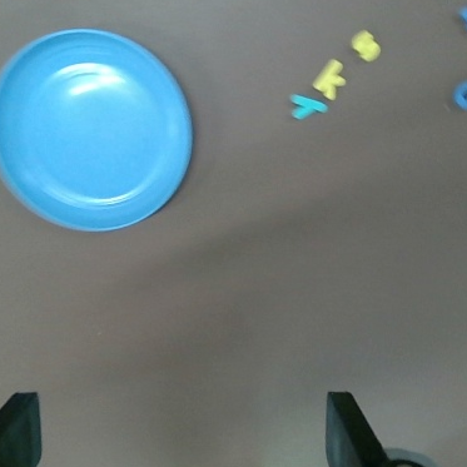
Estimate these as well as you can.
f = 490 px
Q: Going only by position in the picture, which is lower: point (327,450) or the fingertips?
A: Point (327,450).
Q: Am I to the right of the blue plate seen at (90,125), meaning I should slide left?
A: Yes.
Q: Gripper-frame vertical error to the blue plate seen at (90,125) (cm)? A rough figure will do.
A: Up: 13 cm.
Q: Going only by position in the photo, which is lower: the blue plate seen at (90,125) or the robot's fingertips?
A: The robot's fingertips.
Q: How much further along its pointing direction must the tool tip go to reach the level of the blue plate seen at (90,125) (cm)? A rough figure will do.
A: 34 cm.
